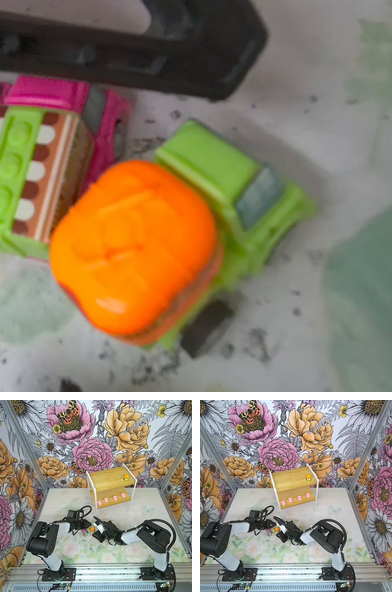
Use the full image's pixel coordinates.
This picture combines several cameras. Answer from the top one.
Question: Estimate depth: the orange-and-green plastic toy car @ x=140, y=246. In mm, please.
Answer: Close to 83 millimeters.

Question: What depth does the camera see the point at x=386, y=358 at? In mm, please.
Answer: Around 110 millimeters.

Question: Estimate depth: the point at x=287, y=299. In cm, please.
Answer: The point at x=287, y=299 sits about 11.4 centimeters away.

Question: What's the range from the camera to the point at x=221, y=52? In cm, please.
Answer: Approximately 9.3 centimeters.

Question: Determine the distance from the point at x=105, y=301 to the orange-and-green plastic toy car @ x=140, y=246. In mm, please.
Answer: Straight line: 11 millimeters.

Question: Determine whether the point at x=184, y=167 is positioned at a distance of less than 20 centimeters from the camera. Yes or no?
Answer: Yes

